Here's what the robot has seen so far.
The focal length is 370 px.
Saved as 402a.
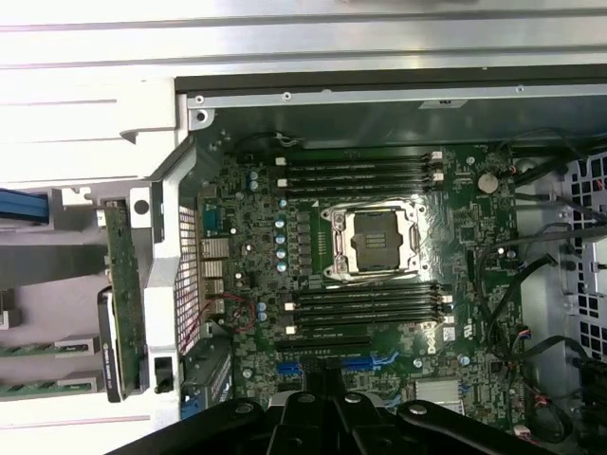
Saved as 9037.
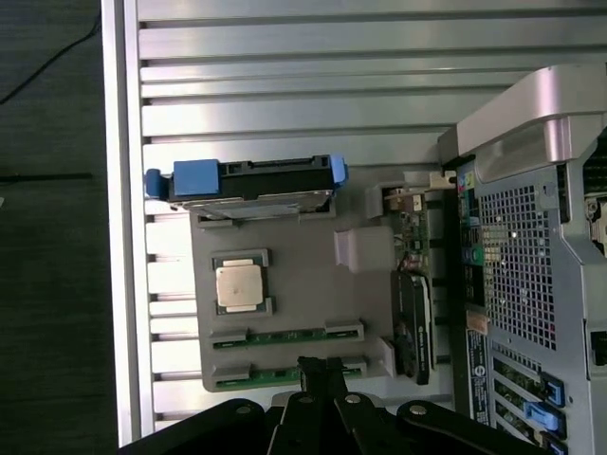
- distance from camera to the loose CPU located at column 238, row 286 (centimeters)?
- about 35.6 cm
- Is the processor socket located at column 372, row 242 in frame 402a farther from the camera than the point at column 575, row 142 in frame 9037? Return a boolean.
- true
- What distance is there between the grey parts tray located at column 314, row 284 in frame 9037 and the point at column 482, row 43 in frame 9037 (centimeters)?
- about 31.1 cm
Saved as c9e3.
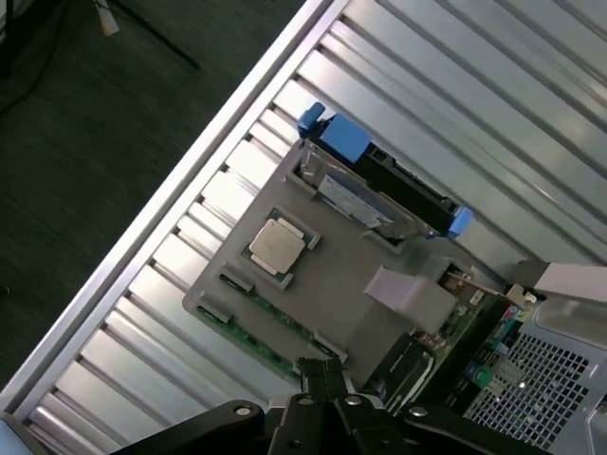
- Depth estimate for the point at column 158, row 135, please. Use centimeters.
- about 123.1 cm
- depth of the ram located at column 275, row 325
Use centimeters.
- about 36.7 cm
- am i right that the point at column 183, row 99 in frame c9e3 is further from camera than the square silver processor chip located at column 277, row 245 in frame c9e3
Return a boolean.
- true
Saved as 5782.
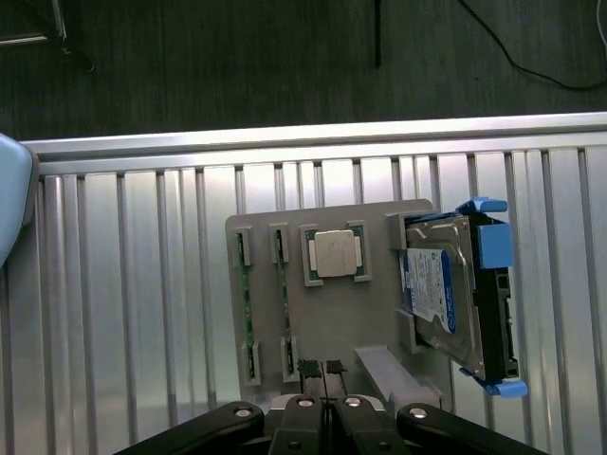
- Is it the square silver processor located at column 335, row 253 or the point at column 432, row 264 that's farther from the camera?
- the square silver processor located at column 335, row 253
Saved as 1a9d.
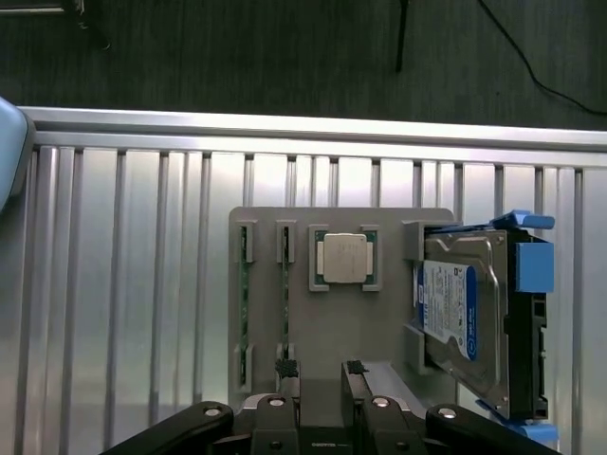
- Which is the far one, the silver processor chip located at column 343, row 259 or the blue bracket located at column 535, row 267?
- the silver processor chip
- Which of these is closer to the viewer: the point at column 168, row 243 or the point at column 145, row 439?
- the point at column 145, row 439
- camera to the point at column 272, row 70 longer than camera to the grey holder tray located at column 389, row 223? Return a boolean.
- true
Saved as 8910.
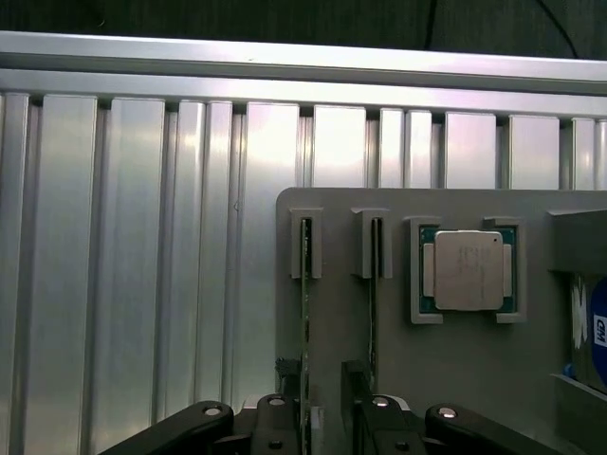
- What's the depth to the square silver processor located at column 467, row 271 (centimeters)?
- about 20.0 cm
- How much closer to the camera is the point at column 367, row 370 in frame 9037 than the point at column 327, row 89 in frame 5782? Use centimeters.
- 88.3 cm
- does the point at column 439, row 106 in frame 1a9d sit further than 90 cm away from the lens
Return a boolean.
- true
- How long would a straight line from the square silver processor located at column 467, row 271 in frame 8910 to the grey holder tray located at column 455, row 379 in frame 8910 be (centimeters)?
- about 6.4 cm
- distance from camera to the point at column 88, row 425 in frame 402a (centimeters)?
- about 36.9 cm
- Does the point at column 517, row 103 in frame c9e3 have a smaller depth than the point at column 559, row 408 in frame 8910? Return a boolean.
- false
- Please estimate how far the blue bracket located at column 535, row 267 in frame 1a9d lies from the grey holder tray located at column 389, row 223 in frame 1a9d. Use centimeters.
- about 16.1 cm
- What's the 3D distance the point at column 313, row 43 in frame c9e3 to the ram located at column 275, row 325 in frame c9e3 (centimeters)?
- about 29.2 cm
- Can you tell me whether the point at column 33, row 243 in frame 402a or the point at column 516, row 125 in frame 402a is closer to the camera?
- the point at column 516, row 125 in frame 402a
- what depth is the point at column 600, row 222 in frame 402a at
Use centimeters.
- about 33.9 cm
